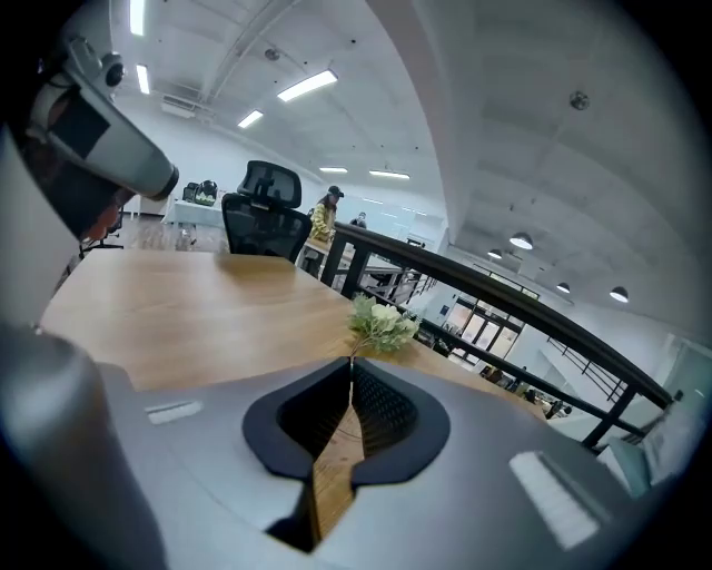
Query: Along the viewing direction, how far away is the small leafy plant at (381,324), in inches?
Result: 15.8 in
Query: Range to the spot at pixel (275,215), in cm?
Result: 76.9 cm
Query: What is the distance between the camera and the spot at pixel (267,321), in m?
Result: 0.344 m
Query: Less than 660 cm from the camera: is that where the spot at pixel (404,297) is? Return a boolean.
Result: true
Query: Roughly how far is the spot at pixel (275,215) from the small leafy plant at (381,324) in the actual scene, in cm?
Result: 73.5 cm
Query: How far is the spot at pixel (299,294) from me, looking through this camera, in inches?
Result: 20.7 in
